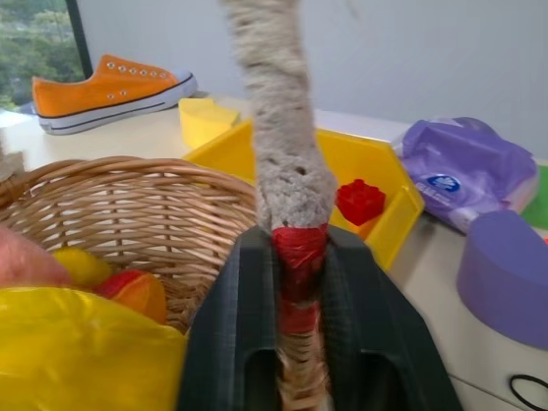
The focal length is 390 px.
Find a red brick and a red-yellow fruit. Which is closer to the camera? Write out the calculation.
Red brick: at (360, 200), depth: about 32.4 cm
Red-yellow fruit: at (136, 292), depth: about 20.5 cm
Depths: 20.5 < 32.4
Closer: red-yellow fruit
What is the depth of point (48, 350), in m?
0.10
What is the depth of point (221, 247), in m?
0.23
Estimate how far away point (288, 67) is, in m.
0.08
